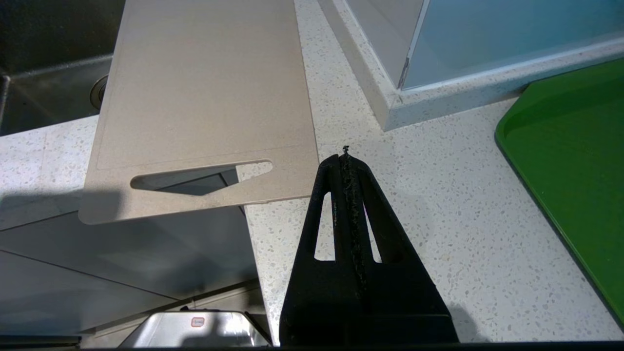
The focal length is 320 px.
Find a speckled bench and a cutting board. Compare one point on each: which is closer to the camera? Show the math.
Speckled bench: pixel (438, 205), depth ≈ 31.8 cm
Cutting board: pixel (204, 98), depth ≈ 38.6 cm
Compare the depths: 31.8 < 38.6
Closer: speckled bench
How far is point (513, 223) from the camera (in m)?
0.31
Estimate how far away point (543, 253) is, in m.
0.29
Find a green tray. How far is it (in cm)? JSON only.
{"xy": [570, 160], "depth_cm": 33.6}
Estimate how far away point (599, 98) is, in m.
0.36
